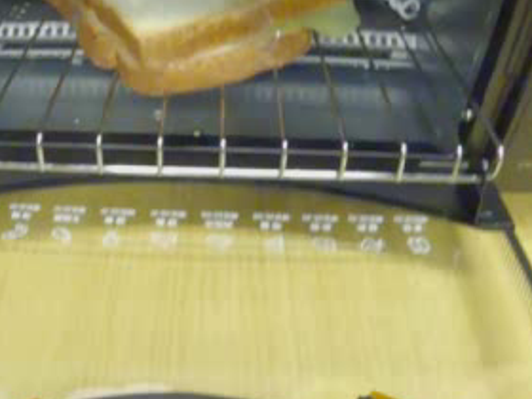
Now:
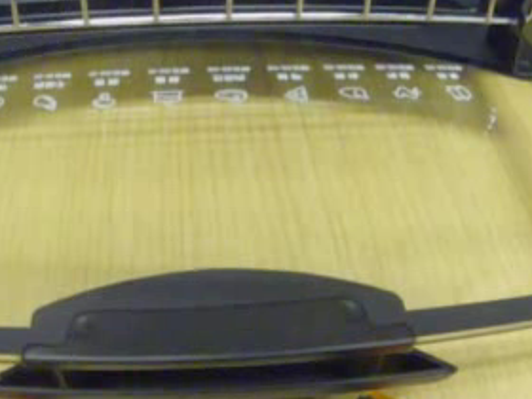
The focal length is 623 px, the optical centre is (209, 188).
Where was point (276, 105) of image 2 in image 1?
[264, 241]
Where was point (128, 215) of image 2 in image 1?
[124, 330]
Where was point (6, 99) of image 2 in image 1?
[29, 227]
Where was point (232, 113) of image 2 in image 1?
[225, 246]
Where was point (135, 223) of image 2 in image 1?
[130, 337]
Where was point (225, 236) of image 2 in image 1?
[204, 354]
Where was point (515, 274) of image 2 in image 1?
out of view
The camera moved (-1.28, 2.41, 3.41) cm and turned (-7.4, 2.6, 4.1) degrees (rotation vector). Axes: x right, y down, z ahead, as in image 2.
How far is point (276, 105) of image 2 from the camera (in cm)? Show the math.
In image 1: (264, 241)
Lens distortion: too large to triangulate
Depth by eye ≈ 23.5 cm
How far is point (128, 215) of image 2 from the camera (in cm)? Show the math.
In image 1: (124, 330)
Lens distortion: too large to triangulate
Depth by eye ≈ 20.0 cm
